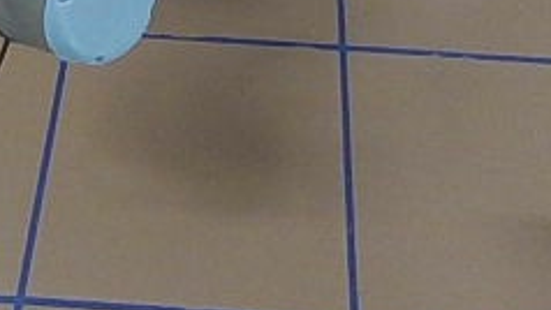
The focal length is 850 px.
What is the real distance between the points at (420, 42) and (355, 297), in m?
0.41
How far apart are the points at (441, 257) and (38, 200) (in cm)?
51.1
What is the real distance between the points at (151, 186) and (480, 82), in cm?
48.9
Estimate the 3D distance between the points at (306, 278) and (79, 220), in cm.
29.2
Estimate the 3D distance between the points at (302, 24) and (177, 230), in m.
0.38
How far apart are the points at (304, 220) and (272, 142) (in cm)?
11.9
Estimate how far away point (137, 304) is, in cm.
102.0
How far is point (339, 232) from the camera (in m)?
1.07
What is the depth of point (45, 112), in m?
1.17
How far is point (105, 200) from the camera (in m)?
1.10
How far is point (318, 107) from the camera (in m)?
1.18
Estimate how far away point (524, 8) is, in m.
1.28
